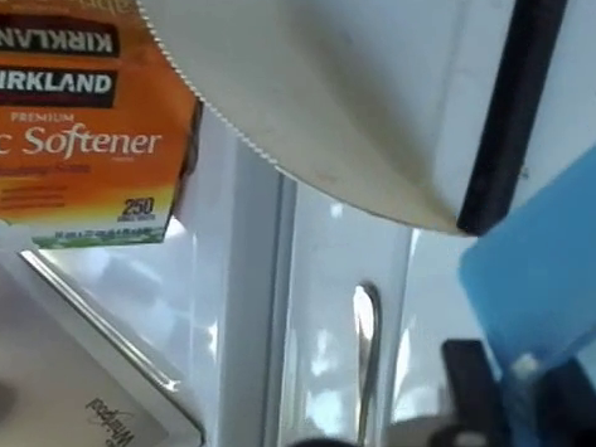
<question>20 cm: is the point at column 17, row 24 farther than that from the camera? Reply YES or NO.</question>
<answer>YES</answer>
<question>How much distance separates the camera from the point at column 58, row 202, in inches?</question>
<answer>21.4 in</answer>
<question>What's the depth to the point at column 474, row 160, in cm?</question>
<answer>36.6 cm</answer>
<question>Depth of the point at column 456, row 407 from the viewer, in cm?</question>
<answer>14.0 cm</answer>
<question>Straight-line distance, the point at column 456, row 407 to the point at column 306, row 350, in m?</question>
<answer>0.359 m</answer>
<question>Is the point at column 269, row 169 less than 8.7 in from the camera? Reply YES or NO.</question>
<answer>NO</answer>
